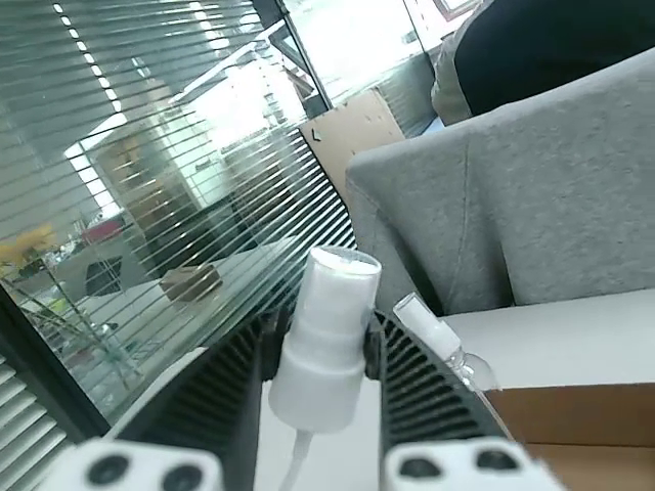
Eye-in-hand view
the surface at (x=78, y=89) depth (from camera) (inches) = 32.8
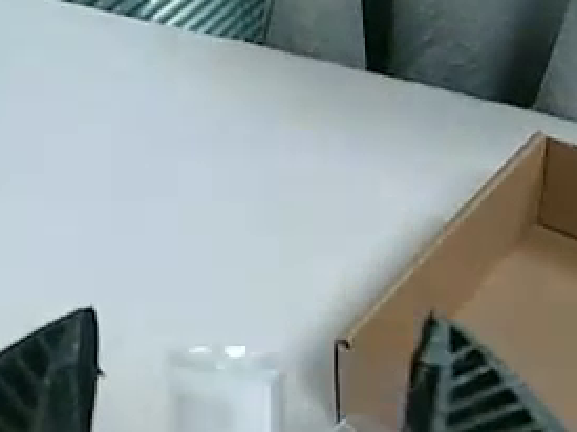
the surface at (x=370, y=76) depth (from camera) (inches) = 24.3
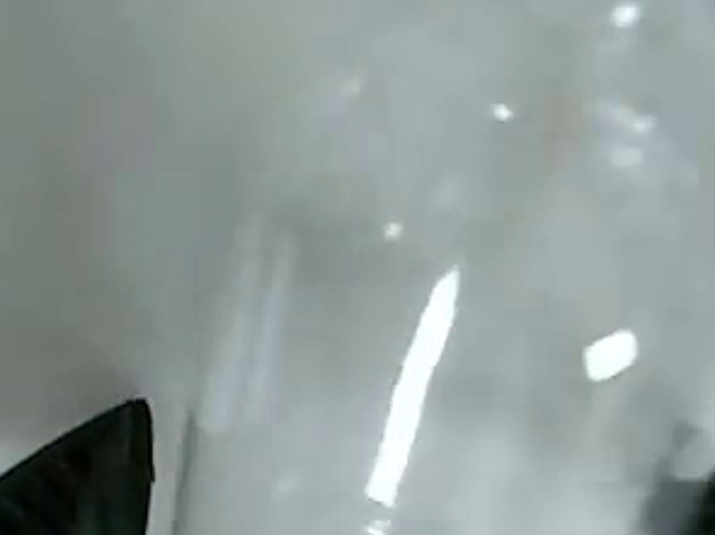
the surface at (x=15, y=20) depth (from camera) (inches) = 4.2
